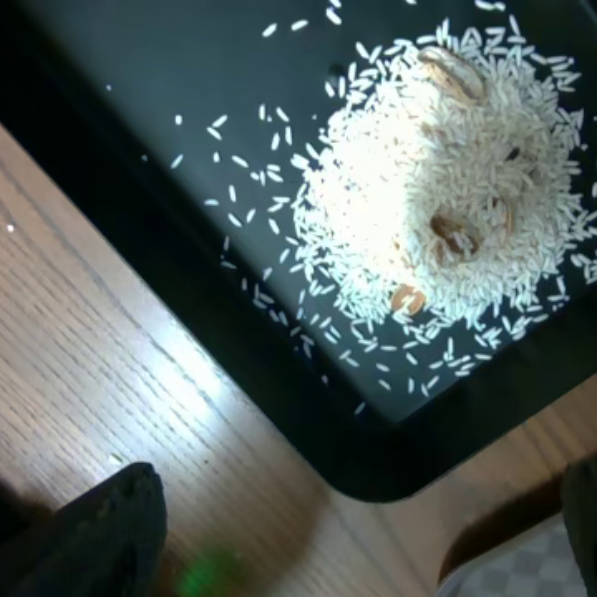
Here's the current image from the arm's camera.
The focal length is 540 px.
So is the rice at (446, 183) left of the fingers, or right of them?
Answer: right
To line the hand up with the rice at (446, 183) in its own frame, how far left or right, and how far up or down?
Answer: 3.2 centimetres right, then 2.4 centimetres up
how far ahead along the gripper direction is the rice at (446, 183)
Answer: approximately 12.2 centimetres
